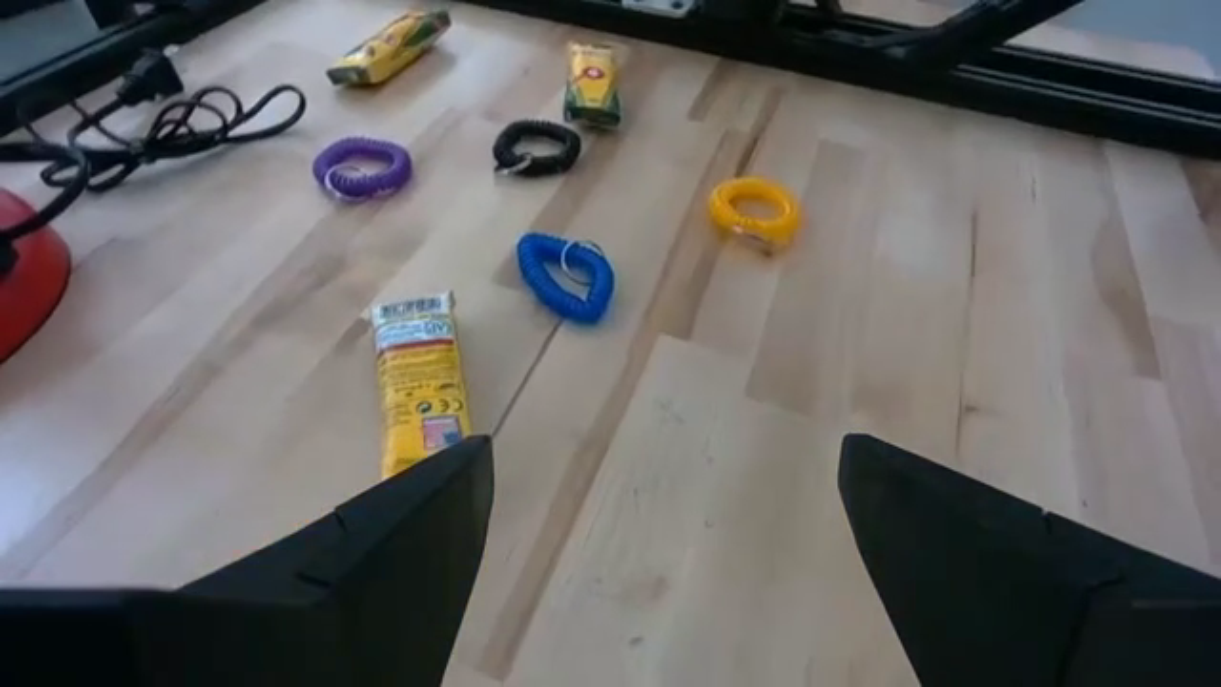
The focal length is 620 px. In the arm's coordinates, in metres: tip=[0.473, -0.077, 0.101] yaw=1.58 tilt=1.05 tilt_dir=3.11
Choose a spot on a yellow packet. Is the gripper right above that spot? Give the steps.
Yellow packet: at (413, 378)
Where the gripper would land: (628, 639)
Offset right in the image ≈ -0.081 m
Offset up in the image ≈ 0.087 m
Image right, in the arm's axes = (cos(yaw), sin(yaw)) = (cos(1.58), sin(1.58)) = (-0.009, 1.000)
Image up, in the arm's axes = (-sin(yaw), cos(yaw)) = (-1.000, -0.009)
Move = offset right · image right + offset up · image up = -0.081 · (-0.009, 1.000) + 0.087 · (-1.000, -0.009) = (-0.086, -0.082) m
Goal = tip + move = (0.473, -0.077) + (-0.086, -0.082) = (0.387, -0.159) m
Distance to move = √((-0.086)² + (-0.082)²) = 0.119 m
Lined up (within 0.02 m)? 0.119 ≥ 0.02, so no
